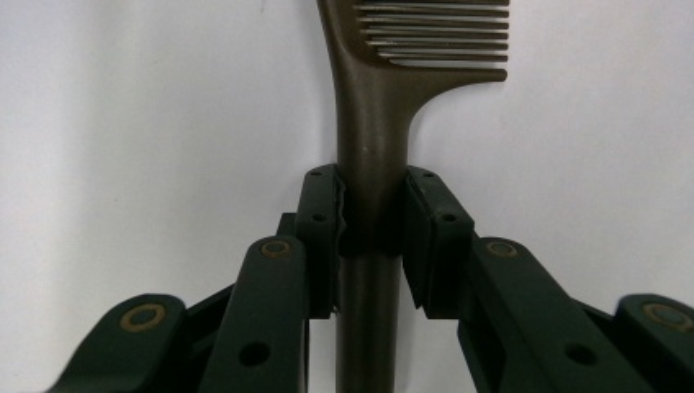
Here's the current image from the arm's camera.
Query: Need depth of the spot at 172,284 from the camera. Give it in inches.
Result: 4.8
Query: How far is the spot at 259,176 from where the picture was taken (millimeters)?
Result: 109
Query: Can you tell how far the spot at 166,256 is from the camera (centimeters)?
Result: 11.8
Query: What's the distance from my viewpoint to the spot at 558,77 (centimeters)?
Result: 10.0
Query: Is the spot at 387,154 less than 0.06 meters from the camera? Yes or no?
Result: no
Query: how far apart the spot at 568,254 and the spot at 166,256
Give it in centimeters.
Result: 13.4
